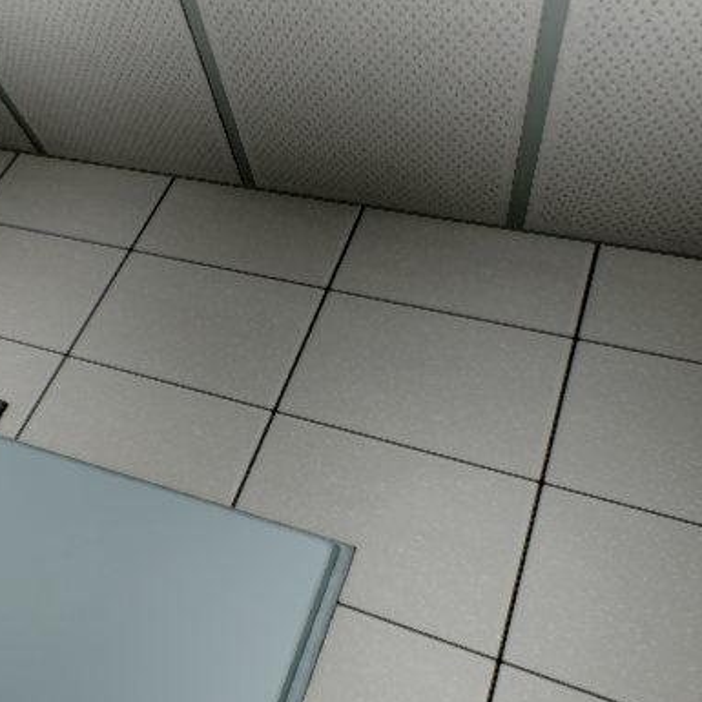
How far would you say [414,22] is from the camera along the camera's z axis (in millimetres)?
1629

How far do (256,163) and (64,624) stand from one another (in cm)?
165

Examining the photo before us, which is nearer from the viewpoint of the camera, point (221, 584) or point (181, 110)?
point (221, 584)

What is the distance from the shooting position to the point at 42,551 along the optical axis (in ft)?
4.83

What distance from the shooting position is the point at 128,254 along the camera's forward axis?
2265mm

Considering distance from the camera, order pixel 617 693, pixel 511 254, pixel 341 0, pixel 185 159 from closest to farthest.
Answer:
1. pixel 617 693
2. pixel 341 0
3. pixel 511 254
4. pixel 185 159

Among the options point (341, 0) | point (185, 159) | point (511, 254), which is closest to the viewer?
point (341, 0)

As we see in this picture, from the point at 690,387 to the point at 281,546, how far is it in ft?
4.06

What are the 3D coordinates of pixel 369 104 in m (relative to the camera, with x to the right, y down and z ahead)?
(0.05, -0.71, 1.87)

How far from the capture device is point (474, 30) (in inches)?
62.8

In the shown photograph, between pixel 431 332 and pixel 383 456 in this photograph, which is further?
pixel 431 332

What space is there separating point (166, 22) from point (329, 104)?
53cm

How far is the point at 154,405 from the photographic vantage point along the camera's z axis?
188 cm

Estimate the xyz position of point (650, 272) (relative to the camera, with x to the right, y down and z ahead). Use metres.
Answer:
(0.94, -0.23, 1.94)

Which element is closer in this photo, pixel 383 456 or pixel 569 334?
pixel 383 456

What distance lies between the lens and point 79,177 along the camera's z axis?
2.54m

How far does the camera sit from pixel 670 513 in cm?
152

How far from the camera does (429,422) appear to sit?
68.5 inches

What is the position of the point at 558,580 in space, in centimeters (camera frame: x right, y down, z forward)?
(53, 59, 145)

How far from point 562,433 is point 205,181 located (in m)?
1.67

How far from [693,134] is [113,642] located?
192cm

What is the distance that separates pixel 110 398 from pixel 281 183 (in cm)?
101

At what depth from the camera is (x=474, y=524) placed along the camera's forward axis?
1556 mm
